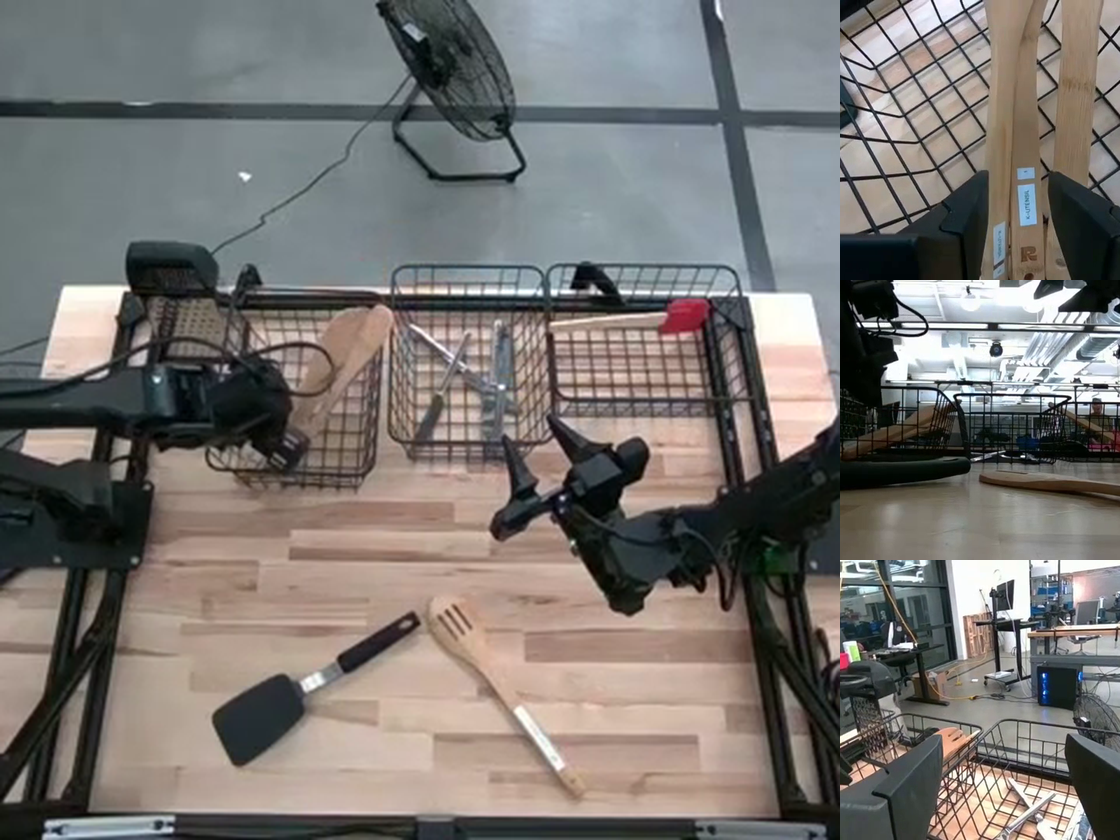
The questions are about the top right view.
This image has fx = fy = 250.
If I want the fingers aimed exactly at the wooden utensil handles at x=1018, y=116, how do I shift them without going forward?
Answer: right: 0.4 centimeters / up: 1.6 centimeters
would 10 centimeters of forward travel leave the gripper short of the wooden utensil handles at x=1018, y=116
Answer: no
